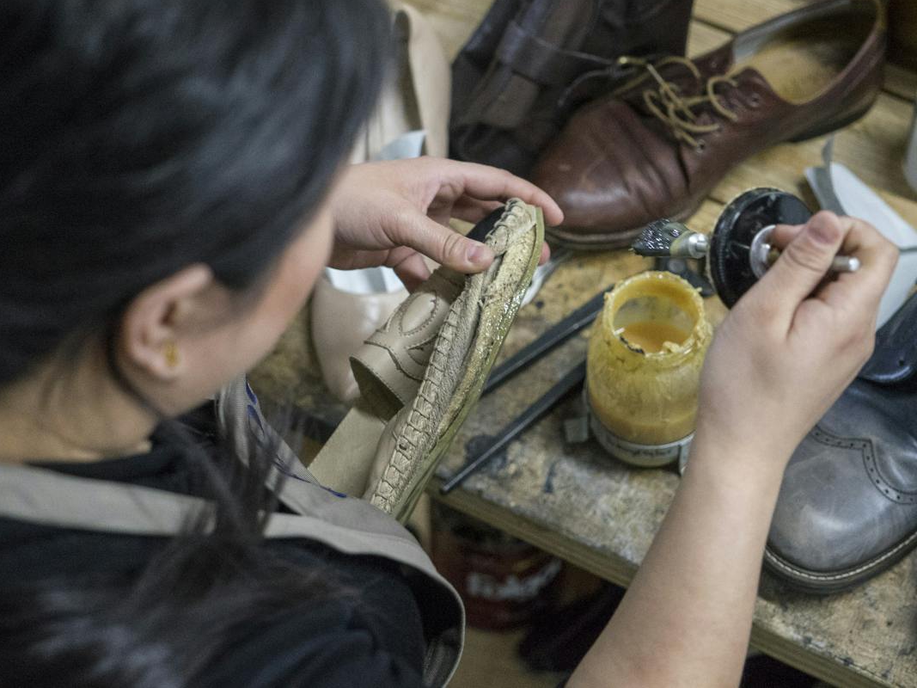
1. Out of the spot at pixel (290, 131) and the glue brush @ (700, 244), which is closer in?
The spot at pixel (290, 131).
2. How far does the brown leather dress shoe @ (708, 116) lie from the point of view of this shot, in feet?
4.8 feet.
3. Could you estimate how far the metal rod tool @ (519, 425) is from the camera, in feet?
4.4 feet.
